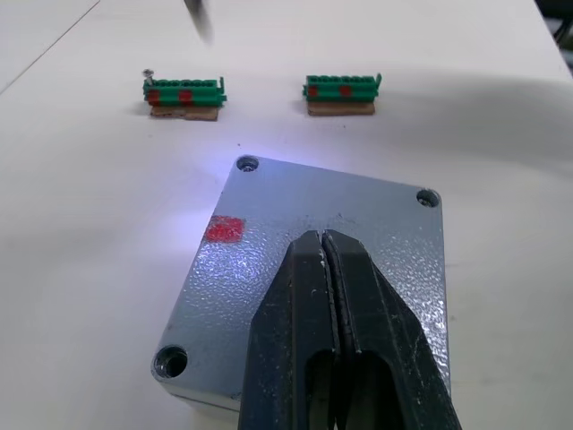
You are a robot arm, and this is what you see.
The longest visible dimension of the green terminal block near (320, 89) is 4.5 cm.
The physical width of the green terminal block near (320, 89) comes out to 1.5 cm.
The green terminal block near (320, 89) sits 21.0 cm from the camera.
